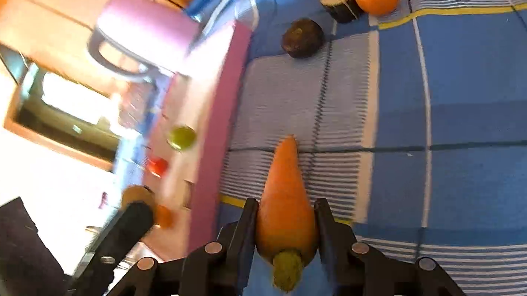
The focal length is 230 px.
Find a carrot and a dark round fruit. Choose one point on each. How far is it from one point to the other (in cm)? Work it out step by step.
Carrot: pixel (287, 207), depth ≈ 10.0 cm
Dark round fruit: pixel (303, 37), depth ≈ 17.9 cm
Gap in the image plane ≈ 12.0 cm
Depth gap = 17.9 - 10.0 = 7.9 cm
Distance = sqrt(gap in the image plane^2 + depth gap^2) = sqrt(12.0^2 + 7.9^2) = 14.4 cm
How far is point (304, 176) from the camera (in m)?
0.154
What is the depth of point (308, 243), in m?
0.092
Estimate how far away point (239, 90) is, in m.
0.247
